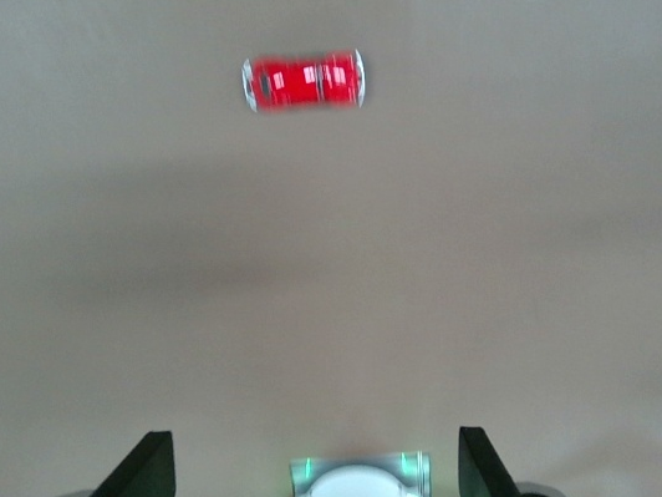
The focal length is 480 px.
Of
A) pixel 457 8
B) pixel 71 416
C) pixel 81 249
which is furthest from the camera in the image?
pixel 71 416

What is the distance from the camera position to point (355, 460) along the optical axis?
0.646 metres

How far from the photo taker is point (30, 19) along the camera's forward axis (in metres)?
0.469

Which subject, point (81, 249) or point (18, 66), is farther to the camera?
point (81, 249)

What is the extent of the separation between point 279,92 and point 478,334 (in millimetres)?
357

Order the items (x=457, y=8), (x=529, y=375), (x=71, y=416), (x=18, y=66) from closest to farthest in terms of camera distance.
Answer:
(x=457, y=8), (x=18, y=66), (x=529, y=375), (x=71, y=416)

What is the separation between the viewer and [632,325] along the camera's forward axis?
56.2 centimetres

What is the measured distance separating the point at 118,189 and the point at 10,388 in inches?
12.32

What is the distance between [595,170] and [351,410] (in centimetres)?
40.4

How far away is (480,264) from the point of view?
0.542 metres

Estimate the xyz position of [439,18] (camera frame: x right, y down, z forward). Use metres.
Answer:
(0.103, -0.218, 0.455)

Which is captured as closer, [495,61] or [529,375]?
[495,61]

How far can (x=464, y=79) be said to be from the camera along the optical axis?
47.3 cm

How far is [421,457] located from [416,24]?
0.531 metres

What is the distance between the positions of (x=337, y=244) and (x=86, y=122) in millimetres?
289

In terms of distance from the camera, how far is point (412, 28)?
0.459 m

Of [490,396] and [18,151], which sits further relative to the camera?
[490,396]

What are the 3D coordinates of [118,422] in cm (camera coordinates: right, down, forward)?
(-27.7, 22.8, 63.5)

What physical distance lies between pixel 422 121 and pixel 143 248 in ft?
1.098

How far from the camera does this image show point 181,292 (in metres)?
0.566

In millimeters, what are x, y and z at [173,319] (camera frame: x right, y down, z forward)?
(-187, 84, 579)

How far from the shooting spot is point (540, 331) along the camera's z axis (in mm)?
569

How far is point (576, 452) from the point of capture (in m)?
0.632
